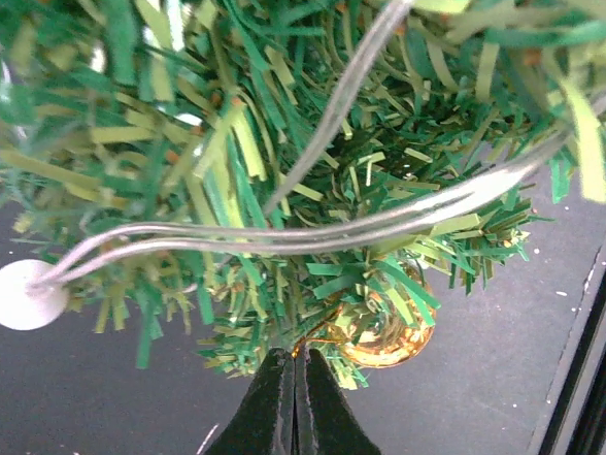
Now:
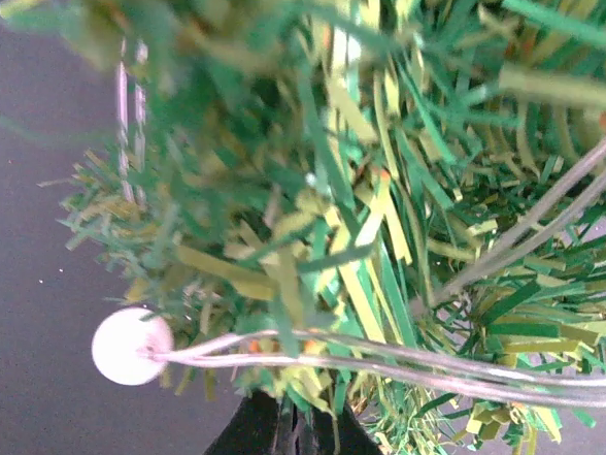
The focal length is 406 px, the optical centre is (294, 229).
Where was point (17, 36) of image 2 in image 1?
out of view
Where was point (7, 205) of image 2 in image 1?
out of view
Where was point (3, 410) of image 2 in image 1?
out of view
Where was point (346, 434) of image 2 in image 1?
on the gripper
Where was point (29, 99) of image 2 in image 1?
out of view
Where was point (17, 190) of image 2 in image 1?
out of view
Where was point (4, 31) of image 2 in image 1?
out of view
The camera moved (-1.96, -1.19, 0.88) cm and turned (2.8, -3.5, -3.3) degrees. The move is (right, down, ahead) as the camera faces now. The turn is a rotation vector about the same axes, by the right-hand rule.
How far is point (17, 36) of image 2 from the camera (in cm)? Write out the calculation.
Same point in image 1: out of view, so can't triangulate
Estimated depth ≈ 36.2 cm
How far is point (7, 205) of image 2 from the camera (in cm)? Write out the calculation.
Same point in image 1: out of view, so can't triangulate
Estimated depth ≈ 34.7 cm
